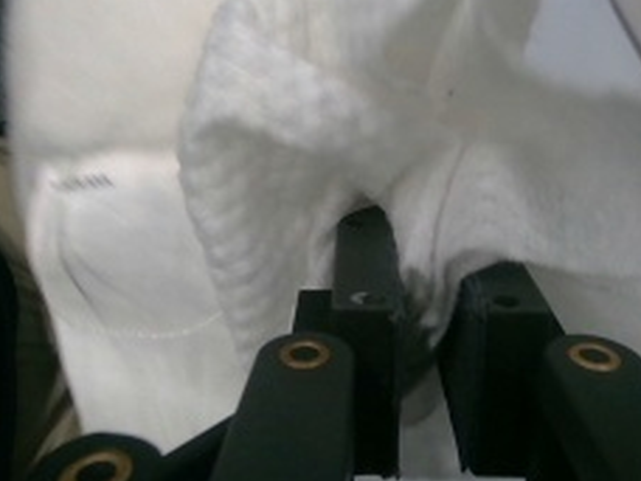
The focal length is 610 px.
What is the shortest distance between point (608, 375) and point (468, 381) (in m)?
0.020

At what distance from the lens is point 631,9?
0.335m

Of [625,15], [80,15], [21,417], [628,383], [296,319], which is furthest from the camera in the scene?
[21,417]

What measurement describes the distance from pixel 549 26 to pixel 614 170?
0.305 metres

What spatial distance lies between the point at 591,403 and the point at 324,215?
57mm

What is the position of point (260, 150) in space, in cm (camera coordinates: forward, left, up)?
(9.3, 0.9, 1.4)

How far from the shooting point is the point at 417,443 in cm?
10.1

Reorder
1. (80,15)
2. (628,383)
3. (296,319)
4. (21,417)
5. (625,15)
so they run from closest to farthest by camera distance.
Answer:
1. (628,383)
2. (296,319)
3. (80,15)
4. (625,15)
5. (21,417)

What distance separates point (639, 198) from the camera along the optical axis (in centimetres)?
8.7

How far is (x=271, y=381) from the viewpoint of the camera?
66 millimetres

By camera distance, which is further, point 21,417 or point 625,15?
point 21,417

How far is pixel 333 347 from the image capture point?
0.071 m

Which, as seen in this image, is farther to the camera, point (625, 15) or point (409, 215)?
point (625, 15)

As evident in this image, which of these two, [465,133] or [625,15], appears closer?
[465,133]

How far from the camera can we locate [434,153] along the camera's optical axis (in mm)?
95

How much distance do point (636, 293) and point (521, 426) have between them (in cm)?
3.9

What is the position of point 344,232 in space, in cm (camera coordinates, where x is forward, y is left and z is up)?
(9.7, -0.4, 0.1)

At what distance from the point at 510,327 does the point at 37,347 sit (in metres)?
0.406

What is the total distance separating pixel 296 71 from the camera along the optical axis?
0.087 m

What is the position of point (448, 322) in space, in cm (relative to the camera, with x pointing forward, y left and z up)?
(9.1, -1.9, -1.2)

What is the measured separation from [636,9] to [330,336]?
34.3 cm

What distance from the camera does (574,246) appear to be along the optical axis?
0.295ft

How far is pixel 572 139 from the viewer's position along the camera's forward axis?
88 mm
